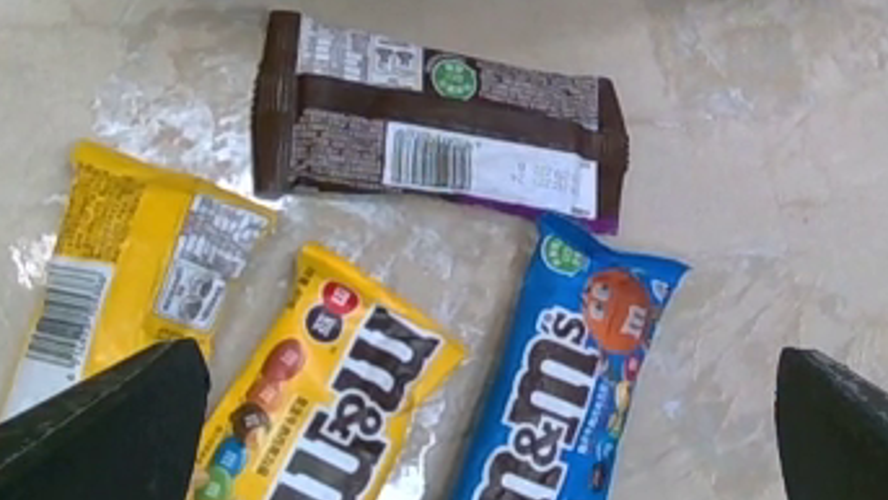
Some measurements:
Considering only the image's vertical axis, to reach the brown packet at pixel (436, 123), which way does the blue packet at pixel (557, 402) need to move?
up
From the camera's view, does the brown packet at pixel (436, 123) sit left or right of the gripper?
left
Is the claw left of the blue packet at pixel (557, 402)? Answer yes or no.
yes
